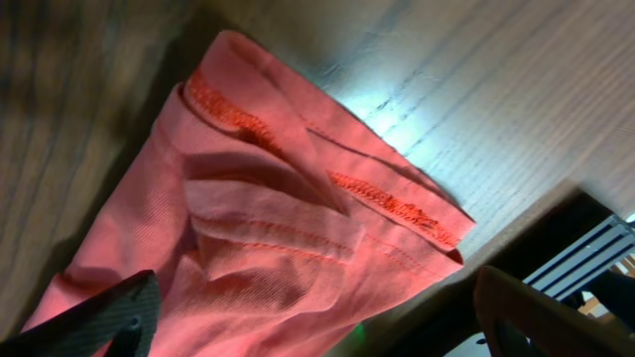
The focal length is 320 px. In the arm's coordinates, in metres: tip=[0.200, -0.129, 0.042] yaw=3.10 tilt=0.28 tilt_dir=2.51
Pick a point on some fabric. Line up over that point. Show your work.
Fabric: at (292, 229)
Where the gripper would land: (296, 230)
Error right in the image ≈ -0.001 m
Error up in the image ≈ 0.000 m
Image right, in the arm's axes = (cos(yaw), sin(yaw)) = (cos(3.10), sin(3.10)) = (-0.999, 0.042)
Image up, in the arm's axes = (-sin(yaw), cos(yaw)) = (-0.042, -0.999)
Move = error right × image right + error up × image up = -0.001 × (-0.999, 0.042) + 0.000 × (-0.042, -0.999) = (0.001, 0.000) m
Goal = tip + move = (0.200, -0.129) + (0.001, 0.000) = (0.201, -0.129) m
Distance to move = √(0.001² + 0.000²) = 0.001 m
Lined up before moving (within 0.02 m)? 0.001 < 0.02, so yes
